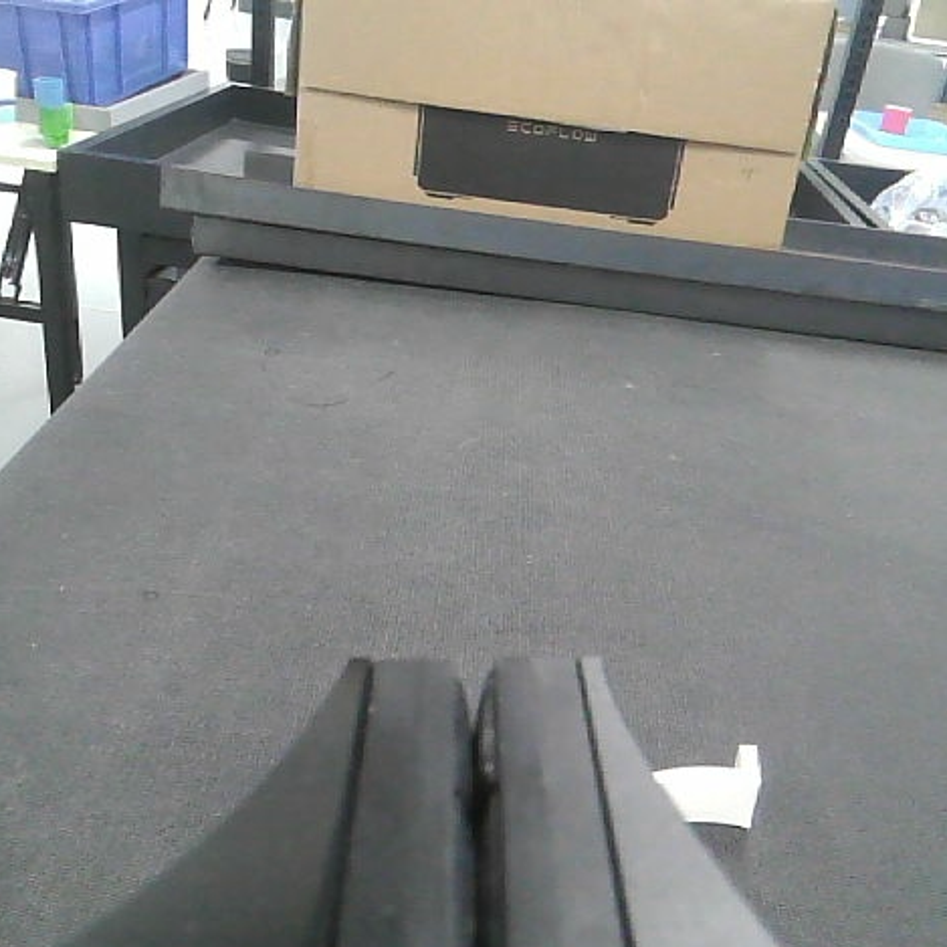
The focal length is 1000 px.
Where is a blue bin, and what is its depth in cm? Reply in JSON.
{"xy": [112, 49], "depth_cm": 153.4}
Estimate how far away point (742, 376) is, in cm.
86.0
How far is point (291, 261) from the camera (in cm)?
96.7
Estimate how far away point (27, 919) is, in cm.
35.9
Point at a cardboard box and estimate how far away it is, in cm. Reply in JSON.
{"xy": [643, 116], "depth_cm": 90.8}
